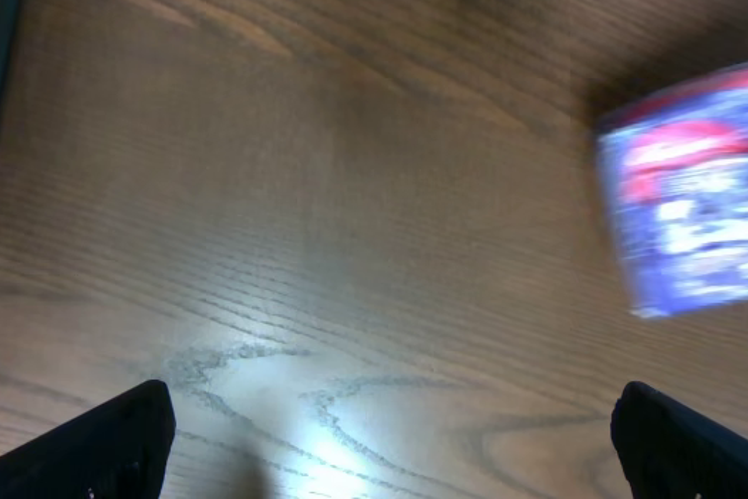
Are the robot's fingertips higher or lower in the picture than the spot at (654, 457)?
higher
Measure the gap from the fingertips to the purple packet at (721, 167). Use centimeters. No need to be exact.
26 centimeters
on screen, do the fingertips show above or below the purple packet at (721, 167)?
below
